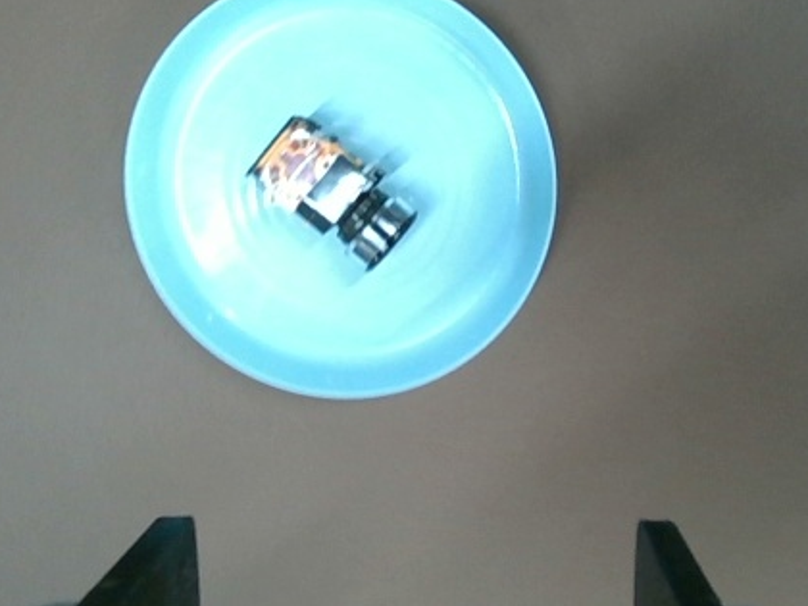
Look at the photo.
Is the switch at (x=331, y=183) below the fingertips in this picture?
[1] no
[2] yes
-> [1] no
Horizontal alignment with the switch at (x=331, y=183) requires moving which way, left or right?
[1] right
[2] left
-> [2] left
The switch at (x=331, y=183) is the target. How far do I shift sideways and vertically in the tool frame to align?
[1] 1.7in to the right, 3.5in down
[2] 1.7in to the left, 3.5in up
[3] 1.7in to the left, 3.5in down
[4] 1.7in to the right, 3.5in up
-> [2] 1.7in to the left, 3.5in up
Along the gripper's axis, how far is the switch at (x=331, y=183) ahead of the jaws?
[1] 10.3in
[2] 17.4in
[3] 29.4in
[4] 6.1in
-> [4] 6.1in
